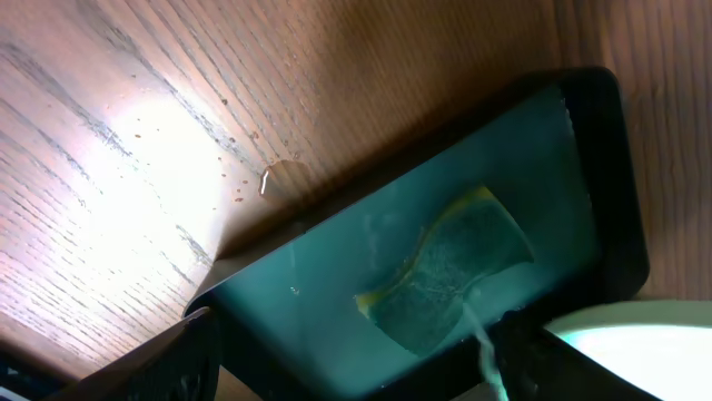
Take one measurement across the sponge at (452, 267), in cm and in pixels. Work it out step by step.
True size: about 11.1 cm
Opposite edges: (382, 330), (510, 216)
Size in the image = sqrt((510 - 382)^2 + (330 - 216)^2) = 171 px
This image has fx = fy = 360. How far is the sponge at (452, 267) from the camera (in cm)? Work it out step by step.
Depth = focal length * true size / size in the image = 360 * 11.1 / 171 = 23.4 cm
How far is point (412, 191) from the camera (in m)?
0.231
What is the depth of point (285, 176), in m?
0.216
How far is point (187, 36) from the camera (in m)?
0.176
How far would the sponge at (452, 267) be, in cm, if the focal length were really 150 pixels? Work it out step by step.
Depth = focal length * true size / size in the image = 150 * 11.1 / 171 = 9.7 cm
